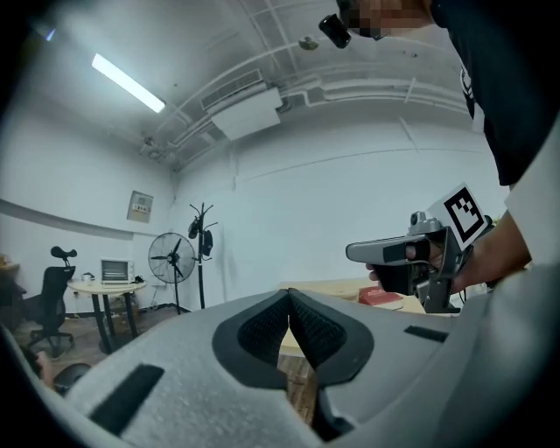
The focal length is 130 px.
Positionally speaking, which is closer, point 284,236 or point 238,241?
point 284,236

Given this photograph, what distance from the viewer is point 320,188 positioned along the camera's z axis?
4.692ft

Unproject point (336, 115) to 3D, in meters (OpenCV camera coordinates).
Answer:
(0.774, -1.587, 1.540)

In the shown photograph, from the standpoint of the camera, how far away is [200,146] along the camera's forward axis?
213.7cm

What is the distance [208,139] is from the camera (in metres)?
2.00

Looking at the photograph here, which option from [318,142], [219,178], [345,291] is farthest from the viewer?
[219,178]

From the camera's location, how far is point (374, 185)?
1.23 meters

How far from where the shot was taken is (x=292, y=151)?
164.7cm

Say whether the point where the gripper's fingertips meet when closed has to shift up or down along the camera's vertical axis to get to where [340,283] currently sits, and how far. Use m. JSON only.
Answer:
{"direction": "down", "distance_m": 0.477}

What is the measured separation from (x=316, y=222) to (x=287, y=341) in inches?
44.76

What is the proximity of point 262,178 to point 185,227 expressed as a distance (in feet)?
5.46

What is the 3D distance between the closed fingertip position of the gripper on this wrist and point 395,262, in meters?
0.12

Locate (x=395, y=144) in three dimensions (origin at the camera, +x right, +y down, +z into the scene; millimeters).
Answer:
(1392, -983, 1193)

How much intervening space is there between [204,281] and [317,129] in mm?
2775

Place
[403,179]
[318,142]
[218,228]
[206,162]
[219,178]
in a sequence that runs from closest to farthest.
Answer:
1. [403,179]
2. [318,142]
3. [218,228]
4. [219,178]
5. [206,162]

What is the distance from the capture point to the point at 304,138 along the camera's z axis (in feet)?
5.34

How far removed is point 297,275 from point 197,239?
1.67m

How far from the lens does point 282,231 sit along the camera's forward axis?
4.889 feet

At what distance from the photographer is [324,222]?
135.2 cm

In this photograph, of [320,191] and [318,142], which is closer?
[320,191]

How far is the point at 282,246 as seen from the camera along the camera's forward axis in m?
1.46

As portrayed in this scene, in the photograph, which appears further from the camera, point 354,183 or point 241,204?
point 241,204

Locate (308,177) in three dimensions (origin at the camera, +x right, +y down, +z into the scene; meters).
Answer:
(0.294, -0.556, 1.503)

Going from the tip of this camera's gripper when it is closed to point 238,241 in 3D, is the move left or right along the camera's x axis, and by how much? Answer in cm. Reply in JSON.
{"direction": "left", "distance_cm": 59.8}

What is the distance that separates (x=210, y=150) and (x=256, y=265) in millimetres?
2284

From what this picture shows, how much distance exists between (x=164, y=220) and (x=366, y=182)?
137.26 inches

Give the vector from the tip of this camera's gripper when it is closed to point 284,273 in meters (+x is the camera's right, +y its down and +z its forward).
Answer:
(0.005, 0.491, 1.284)
